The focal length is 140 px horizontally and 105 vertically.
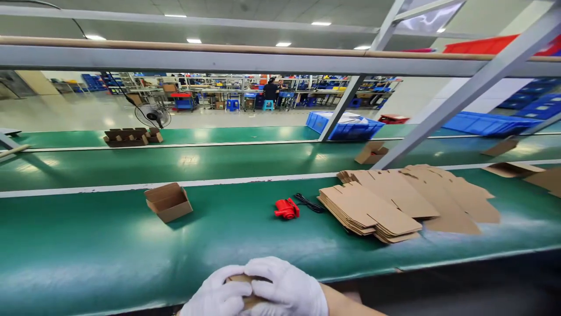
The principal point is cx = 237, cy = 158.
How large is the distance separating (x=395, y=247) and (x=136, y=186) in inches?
36.15

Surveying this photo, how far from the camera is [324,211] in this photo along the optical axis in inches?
19.01

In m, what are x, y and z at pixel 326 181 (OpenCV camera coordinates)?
(0.399, 0.137, 0.619)

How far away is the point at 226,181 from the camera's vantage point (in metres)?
0.62

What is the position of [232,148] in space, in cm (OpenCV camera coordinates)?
(-3.6, -9.8, 98.8)

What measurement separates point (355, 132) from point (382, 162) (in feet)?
1.77

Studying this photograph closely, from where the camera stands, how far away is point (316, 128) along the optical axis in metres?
1.23

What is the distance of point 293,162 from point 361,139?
71.7cm

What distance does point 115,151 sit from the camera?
0.91m

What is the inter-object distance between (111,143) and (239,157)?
2.786ft

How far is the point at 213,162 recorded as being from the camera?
1026 millimetres

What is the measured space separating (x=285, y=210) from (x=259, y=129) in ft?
16.30

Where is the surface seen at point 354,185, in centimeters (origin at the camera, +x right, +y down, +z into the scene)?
(42.9, 13.1, 50.6)

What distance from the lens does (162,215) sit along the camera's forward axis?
0.42 meters

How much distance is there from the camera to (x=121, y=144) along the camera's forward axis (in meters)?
0.92

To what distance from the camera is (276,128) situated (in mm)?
6239

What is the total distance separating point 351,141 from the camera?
1.15 meters

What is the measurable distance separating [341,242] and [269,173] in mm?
585
